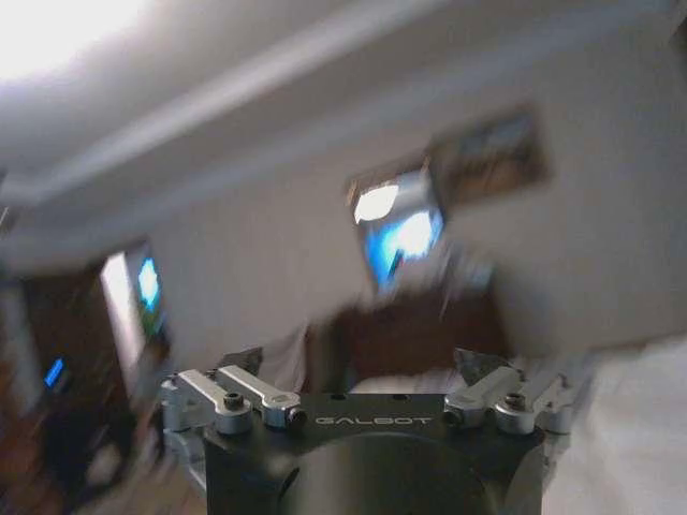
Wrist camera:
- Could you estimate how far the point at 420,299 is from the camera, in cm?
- 287.6 cm
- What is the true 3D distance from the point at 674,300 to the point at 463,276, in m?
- 1.396 m
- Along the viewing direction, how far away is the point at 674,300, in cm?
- 273.6 cm
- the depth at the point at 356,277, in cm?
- 353.1 cm
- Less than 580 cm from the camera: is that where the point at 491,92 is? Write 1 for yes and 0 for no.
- 1
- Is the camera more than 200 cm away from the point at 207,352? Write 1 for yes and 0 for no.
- 1
